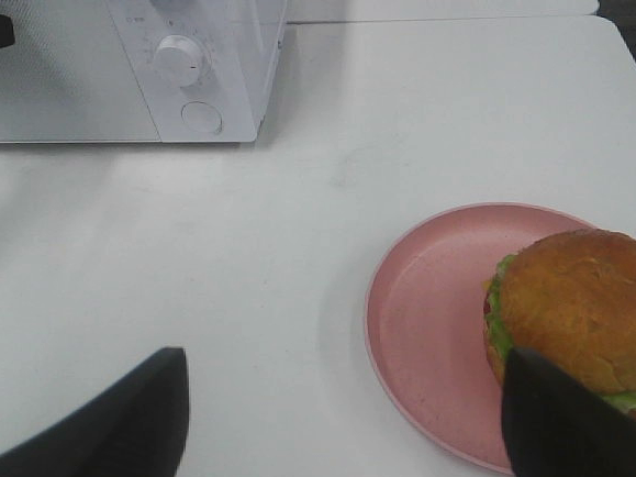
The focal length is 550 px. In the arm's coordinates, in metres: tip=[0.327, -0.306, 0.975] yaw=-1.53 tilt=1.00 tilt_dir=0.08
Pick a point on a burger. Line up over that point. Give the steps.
Burger: at (590, 310)
Going straight down, the gripper lands: below the image
Offset right in the image ~ 0.126 m
Offset up in the image ~ 0.098 m
Image right, in the arm's axes = (cos(yaw), sin(yaw)) = (cos(-1.53), sin(-1.53)) = (0.041, -0.999)
Image up, in the arm's axes = (-sin(yaw), cos(yaw)) = (0.999, 0.041)
Move = offset right * image right + offset up * image up = 0.126 * (0.041, -0.999) + 0.098 * (0.999, 0.041) = (0.103, -0.122) m
Target = tip + move = (0.327, -0.306) + (0.103, -0.122) = (0.430, -0.428) m
Distance to move = sqrt(0.103**2 + (-0.122)**2) = 0.160 m
Lined up before the move (within 0.02 m)? 0.160 >= 0.02, so no
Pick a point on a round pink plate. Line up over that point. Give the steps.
Round pink plate: at (435, 329)
Going straight down, the gripper lands: below the image
Offset right in the image ~ 0.057 m
Offset up in the image ~ 0.137 m
Image right, in the arm's axes = (cos(yaw), sin(yaw)) = (cos(-1.53), sin(-1.53)) = (0.041, -0.999)
Image up, in the arm's axes = (-sin(yaw), cos(yaw)) = (0.999, 0.041)
Move = offset right * image right + offset up * image up = 0.057 * (0.041, -0.999) + 0.137 * (0.999, 0.041) = (0.139, -0.051) m
Target = tip + move = (0.327, -0.306) + (0.139, -0.051) = (0.466, -0.357) m
Distance to move = sqrt(0.139**2 + (-0.051)**2) = 0.148 m
Lined up before the move (within 0.02 m)? 0.148 >= 0.02, so no
